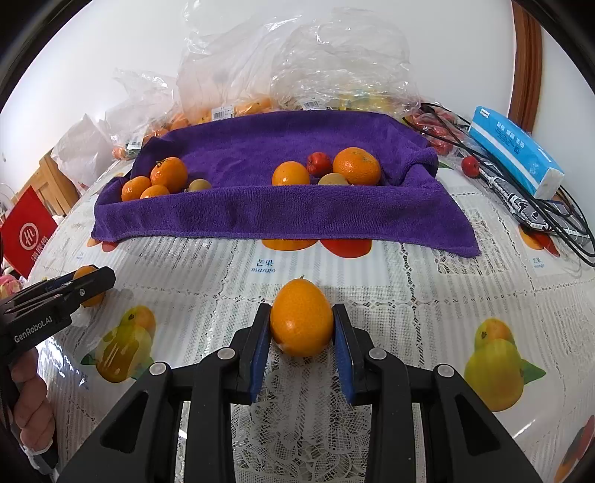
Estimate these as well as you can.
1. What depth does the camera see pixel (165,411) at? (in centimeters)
around 4.9 centimeters
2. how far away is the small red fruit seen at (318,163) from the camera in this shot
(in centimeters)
around 19.9 centimeters
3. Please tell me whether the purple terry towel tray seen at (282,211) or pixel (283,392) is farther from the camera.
the purple terry towel tray seen at (282,211)
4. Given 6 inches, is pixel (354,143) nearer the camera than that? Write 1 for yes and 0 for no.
0
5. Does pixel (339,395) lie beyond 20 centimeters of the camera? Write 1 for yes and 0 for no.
0
